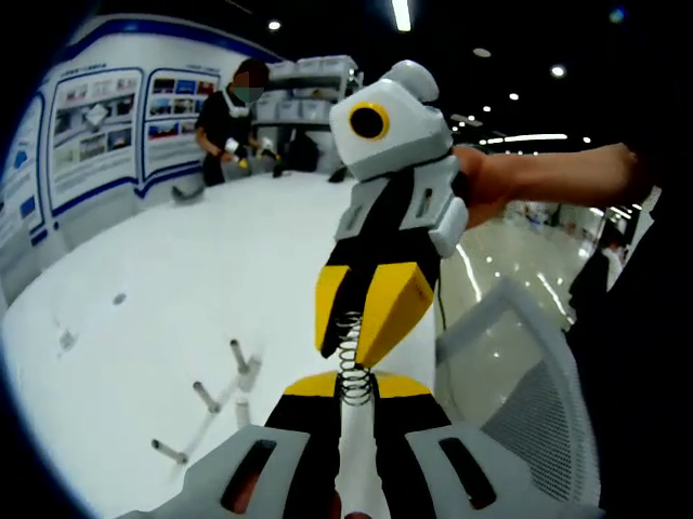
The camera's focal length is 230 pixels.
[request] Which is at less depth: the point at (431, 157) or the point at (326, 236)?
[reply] the point at (431, 157)
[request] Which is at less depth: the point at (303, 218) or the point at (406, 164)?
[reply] the point at (406, 164)
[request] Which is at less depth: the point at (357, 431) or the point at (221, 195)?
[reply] the point at (357, 431)
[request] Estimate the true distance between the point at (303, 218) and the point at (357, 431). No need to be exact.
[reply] 68 centimeters
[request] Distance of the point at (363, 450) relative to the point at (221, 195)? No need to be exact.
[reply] 114 centimeters
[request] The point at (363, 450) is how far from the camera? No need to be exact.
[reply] 19 centimeters
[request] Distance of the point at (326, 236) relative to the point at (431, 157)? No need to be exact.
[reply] 54 centimeters
